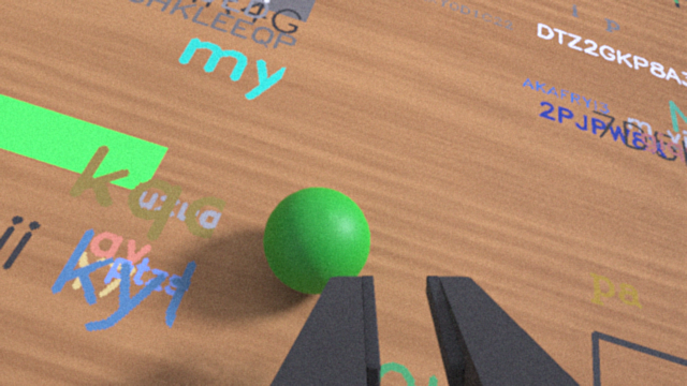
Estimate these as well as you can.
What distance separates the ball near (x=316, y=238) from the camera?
Looks like 124 millimetres.
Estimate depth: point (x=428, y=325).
Around 144 millimetres.
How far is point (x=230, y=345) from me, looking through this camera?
I'd estimate 131 millimetres.
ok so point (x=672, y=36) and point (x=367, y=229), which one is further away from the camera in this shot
Point (x=672, y=36) is farther.
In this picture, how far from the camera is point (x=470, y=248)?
About 160 millimetres from the camera.
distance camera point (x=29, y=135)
Maybe 150 millimetres.
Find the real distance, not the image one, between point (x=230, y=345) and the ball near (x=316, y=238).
They're about 33 millimetres apart.
